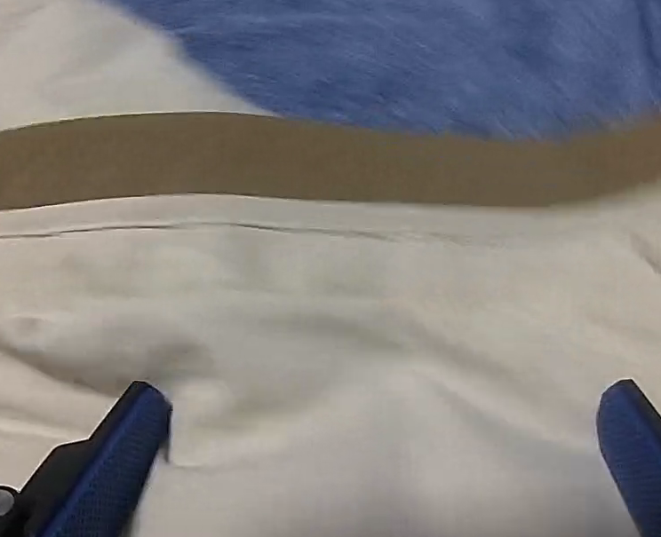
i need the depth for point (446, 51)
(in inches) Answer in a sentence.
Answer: The camera sees point (446, 51) at a depth of 9.8 in.
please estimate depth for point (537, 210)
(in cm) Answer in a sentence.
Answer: In this image, the depth of point (537, 210) is roughly 13.5 cm.
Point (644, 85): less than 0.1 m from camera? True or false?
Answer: False
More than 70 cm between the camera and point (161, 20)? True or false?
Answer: False
